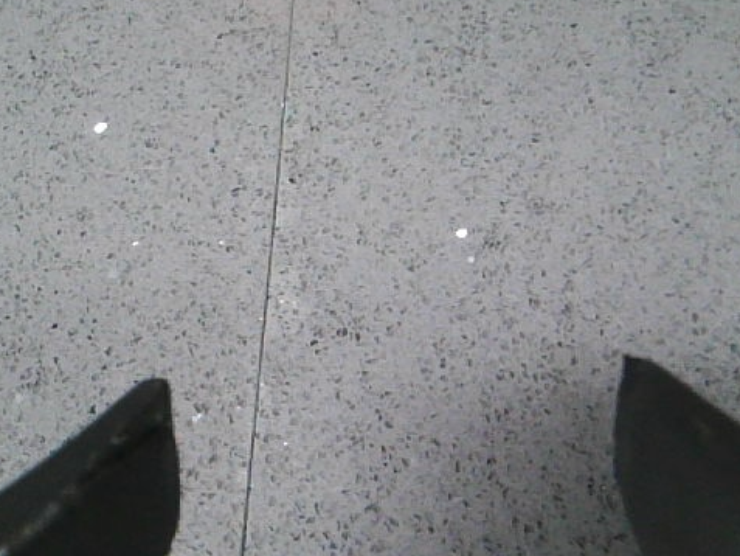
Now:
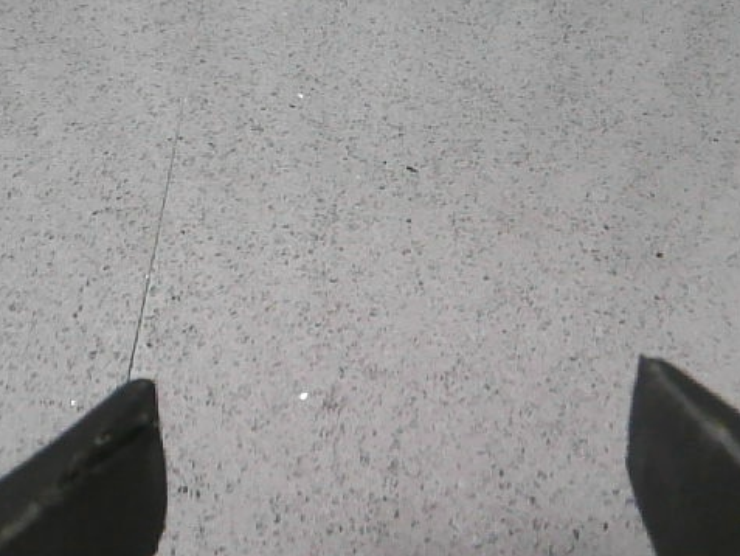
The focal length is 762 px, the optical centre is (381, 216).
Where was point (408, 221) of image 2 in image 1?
[573, 26]
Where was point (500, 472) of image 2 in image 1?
[693, 317]
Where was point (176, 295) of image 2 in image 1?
[314, 126]
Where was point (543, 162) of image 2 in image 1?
out of view
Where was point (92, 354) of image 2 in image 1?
[235, 192]
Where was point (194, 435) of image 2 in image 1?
[348, 276]
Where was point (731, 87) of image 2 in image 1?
out of view
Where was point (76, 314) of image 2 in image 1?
[214, 149]
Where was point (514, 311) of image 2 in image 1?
[708, 129]
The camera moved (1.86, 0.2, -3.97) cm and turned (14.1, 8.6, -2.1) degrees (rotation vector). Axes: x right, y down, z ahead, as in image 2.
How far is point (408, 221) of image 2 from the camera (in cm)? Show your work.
In image 1: (573, 26)
Lens distortion: small
Without the rotation = (573, 26) rotated by (-14.1, -8.6, 2.1) degrees = (454, 225)
Disparity in x = 454 − 408 = 46 px
Pixels from centre = 454 − 381 = 73 px
Depth = (focal length × move right − pixels from centre × move ahead) ÷ disparity = (762 × 1.86 − 73 × (-3.97)) ÷ 46 = (1417.32 − (-289.81)) ÷ 46 = 1707.13 ÷ 46 = 37.1 cm
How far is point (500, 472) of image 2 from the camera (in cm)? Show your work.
In image 1: (693, 317)
Lens distortion: small
Without the rotation = (693, 317) rotated by (-14.1, -8.6, 2.1) degrees = (574, 518)
Disparity in x = 574 − 500 = 74 px
Pixels from centre = 574 − 381 = 193 px
Depth = (focal length × move right − pixels from centre × move ahead) ÷ disparity = (762 × 1.86 − 193 × (-3.97)) ÷ 74 = (1417.32 − (-766.21)) ÷ 74 = 2183.53 ÷ 74 = 29.5 cm
